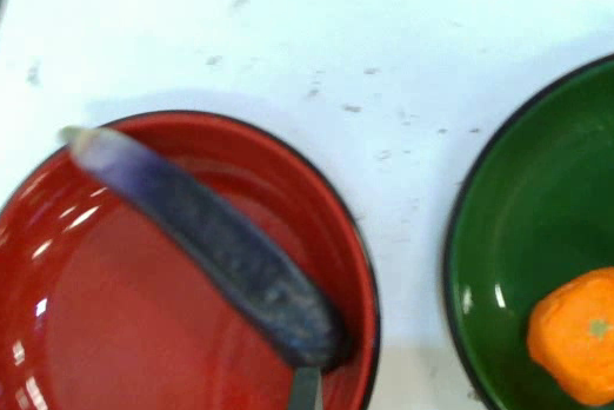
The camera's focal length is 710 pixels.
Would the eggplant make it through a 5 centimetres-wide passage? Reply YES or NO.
YES.
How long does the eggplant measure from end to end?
18.2 centimetres.
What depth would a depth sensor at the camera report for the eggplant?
36.2 centimetres.
